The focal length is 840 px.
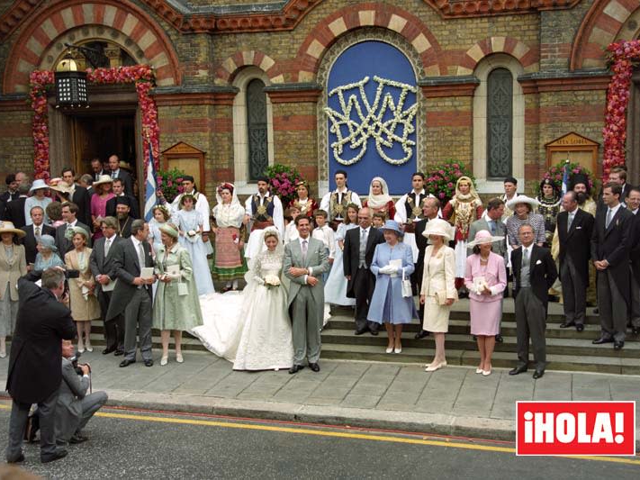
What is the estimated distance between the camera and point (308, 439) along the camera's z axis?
9046mm

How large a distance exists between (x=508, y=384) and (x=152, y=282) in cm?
514

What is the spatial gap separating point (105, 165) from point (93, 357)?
6987 millimetres

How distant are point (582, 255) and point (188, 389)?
5852mm

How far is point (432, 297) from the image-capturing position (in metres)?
11.3

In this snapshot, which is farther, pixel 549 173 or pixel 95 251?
pixel 549 173

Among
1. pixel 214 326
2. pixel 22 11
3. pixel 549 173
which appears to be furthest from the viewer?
pixel 22 11

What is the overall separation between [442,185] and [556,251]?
4129mm

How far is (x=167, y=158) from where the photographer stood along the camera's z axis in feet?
59.9

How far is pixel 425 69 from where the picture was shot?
1710 cm

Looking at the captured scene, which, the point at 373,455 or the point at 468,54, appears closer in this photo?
the point at 373,455

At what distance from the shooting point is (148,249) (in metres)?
12.3

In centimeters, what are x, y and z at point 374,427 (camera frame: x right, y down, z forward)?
(61, 210, 938)

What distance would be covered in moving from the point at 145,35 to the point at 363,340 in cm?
952

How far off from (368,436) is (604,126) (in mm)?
9285

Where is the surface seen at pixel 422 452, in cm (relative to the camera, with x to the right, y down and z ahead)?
(105, 217, 856)

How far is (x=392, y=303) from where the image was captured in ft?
38.5

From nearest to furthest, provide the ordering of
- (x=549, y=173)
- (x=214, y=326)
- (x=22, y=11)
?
(x=214, y=326), (x=549, y=173), (x=22, y=11)

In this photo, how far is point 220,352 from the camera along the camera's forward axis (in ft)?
40.5

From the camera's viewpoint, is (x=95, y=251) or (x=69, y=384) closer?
(x=69, y=384)

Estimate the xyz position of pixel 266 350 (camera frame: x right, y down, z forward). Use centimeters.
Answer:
(-75, 156, 1174)

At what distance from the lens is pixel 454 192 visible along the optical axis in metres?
16.4

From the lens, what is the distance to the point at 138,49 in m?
18.5
